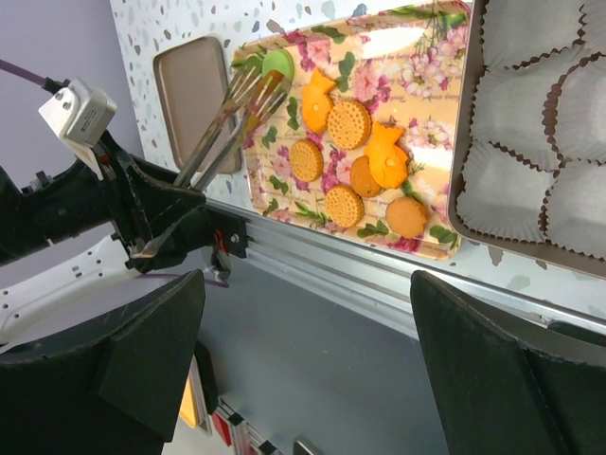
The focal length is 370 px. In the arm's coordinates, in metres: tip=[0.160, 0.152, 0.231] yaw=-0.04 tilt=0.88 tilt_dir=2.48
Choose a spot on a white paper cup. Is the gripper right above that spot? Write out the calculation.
White paper cup: at (499, 204)
Where the gripper would land: (498, 178)
Offset right in the picture ≈ 0.004 m
Offset up in the picture ≈ -0.021 m
Picture right, in the arm's axes = (cos(yaw), sin(yaw)) = (cos(-0.04), sin(-0.04)) = (0.999, -0.040)
Picture up, in the arm's axes = (-sin(yaw), cos(yaw)) = (0.040, 0.999)
Move = offset right × picture right + offset up × picture up = 0.004 × (0.999, -0.040) + (-0.021) × (0.040, 0.999) = (0.003, -0.021) m
Target = tip + move = (0.160, 0.152) + (0.003, -0.021) = (0.163, 0.131) m
Length of the move = √(0.003² + (-0.021)²) = 0.021 m
Lined up (within 0.02 m)? 0.021 ≥ 0.02, so no
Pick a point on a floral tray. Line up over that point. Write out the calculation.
Floral tray: at (394, 61)
Where the gripper would land: (498, 178)
Offset right in the picture ≈ -0.106 m
Offset up in the picture ≈ 0.084 m
Picture right, in the arm's axes = (cos(yaw), sin(yaw)) = (cos(-0.04), sin(-0.04)) = (0.999, -0.040)
Picture up, in the arm's axes = (-sin(yaw), cos(yaw)) = (0.040, 0.999)
Move = offset right × picture right + offset up × picture up = -0.106 × (0.999, -0.040) + 0.084 × (0.040, 0.999) = (-0.103, 0.088) m
Target = tip + move = (0.160, 0.152) + (-0.103, 0.088) = (0.057, 0.240) m
Length of the move = √((-0.103)² + 0.088²) = 0.135 m
Lined up already (within 0.02 m)? 0.135 ≥ 0.02, so no
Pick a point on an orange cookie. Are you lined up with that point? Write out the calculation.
Orange cookie: at (347, 118)
Where the gripper would land: (498, 178)
Offset right in the picture ≈ -0.146 m
Offset up in the picture ≈ 0.033 m
Picture right, in the arm's axes = (cos(yaw), sin(yaw)) = (cos(-0.04), sin(-0.04)) = (0.999, -0.040)
Picture up, in the arm's axes = (-sin(yaw), cos(yaw)) = (0.040, 0.999)
Move = offset right × picture right + offset up × picture up = -0.146 × (0.999, -0.040) + 0.033 × (0.040, 0.999) = (-0.145, 0.039) m
Target = tip + move = (0.160, 0.152) + (-0.145, 0.039) = (0.015, 0.191) m
Length of the move = √((-0.145)² + 0.039²) = 0.150 m
Lined up (within 0.02 m)? 0.150 ≥ 0.02, so no
